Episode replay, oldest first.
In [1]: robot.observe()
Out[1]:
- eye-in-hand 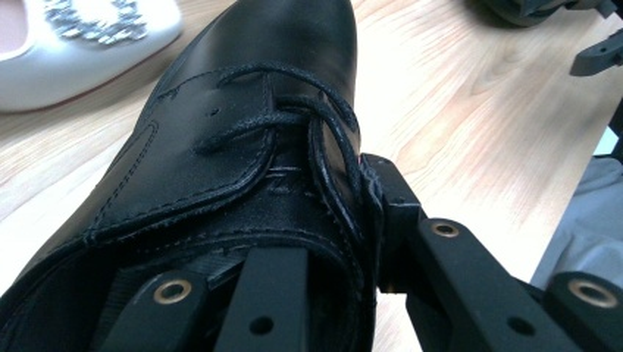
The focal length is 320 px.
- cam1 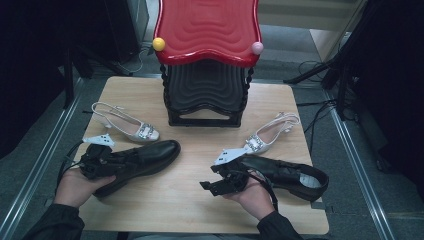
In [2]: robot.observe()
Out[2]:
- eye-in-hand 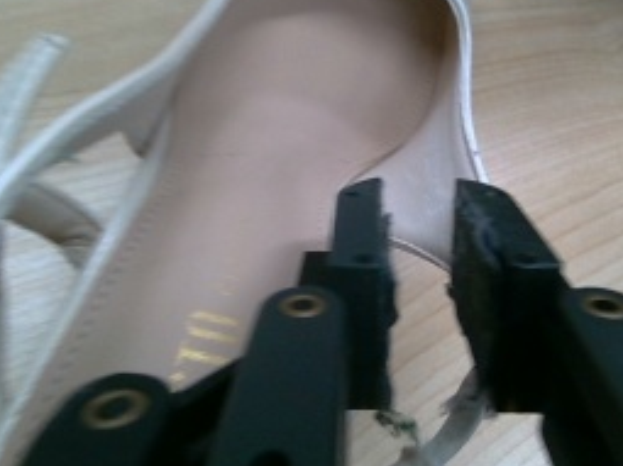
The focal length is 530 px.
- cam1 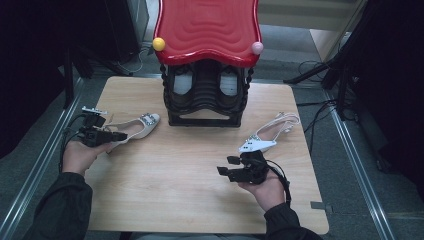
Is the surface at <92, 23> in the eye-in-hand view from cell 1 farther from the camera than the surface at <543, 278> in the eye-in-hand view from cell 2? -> Yes.
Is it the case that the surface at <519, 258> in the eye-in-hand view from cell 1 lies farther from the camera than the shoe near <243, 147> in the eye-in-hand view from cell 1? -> Yes.
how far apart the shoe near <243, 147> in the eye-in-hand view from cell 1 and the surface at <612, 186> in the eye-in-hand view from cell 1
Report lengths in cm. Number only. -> 38.6
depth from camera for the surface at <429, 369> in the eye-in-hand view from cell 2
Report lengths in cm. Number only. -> 16.0
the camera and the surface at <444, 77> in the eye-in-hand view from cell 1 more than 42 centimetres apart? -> No.
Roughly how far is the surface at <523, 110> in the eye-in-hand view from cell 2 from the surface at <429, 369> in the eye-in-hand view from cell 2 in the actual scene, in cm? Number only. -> 10.5
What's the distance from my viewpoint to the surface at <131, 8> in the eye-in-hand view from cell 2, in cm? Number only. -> 16.5
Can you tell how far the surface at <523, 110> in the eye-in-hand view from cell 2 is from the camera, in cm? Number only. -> 19.3
